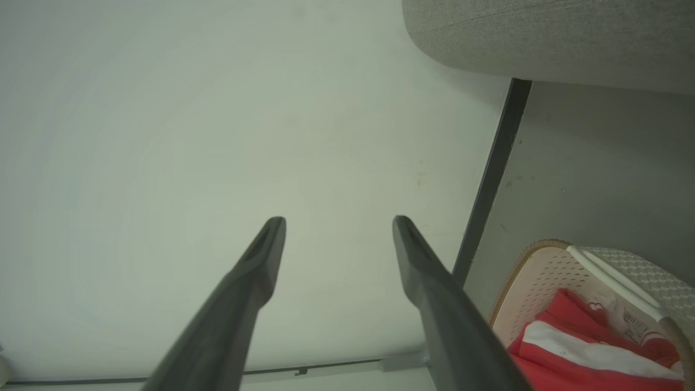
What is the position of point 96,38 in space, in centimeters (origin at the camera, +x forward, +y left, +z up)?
(42.9, 39.8, 24.9)

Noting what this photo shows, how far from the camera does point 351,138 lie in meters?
0.565

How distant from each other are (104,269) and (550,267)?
0.919m

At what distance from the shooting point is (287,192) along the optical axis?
597 mm

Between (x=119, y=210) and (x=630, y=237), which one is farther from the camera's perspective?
(x=119, y=210)

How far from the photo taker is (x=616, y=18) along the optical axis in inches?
5.68

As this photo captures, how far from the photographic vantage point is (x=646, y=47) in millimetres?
148

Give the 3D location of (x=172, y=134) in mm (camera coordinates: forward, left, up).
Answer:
(510, 325, 114)

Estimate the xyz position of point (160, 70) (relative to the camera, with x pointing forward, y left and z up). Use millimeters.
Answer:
(463, 314, 210)

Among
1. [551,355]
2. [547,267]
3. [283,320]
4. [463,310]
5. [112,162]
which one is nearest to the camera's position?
[463,310]

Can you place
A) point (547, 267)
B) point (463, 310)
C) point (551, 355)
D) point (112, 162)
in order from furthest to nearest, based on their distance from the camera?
point (112, 162), point (547, 267), point (551, 355), point (463, 310)

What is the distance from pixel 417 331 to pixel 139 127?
36.84 inches

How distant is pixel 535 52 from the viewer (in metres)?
0.229

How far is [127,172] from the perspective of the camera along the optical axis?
20.73 inches

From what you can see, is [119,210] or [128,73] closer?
[128,73]

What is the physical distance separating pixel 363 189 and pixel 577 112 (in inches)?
16.64

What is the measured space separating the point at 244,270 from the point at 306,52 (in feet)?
1.599

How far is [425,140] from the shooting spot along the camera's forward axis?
0.591 m

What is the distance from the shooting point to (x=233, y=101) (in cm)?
50.2

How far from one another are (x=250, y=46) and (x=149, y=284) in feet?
1.954

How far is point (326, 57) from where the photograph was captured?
0.492 m

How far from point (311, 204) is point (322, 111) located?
20.4 cm

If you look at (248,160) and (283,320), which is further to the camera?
(283,320)
